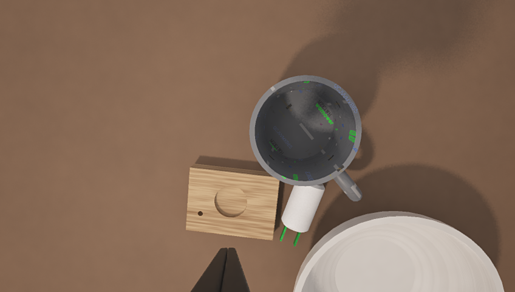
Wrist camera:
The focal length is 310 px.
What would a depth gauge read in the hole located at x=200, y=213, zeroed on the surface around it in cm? 0.5cm
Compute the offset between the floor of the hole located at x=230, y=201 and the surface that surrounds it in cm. 0.4cm
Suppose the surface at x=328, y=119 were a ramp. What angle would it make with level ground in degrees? 0°
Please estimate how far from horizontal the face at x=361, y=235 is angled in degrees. 34°
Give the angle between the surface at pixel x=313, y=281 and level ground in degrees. 45°
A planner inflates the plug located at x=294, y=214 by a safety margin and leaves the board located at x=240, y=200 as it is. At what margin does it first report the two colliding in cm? 0.5cm
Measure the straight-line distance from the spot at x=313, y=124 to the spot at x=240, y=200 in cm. 9.0cm
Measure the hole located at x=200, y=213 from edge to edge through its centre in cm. 0.4cm
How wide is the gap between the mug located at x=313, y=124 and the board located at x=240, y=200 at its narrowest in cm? 1.2cm
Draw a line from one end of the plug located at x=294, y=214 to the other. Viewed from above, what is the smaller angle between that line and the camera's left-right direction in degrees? 70°
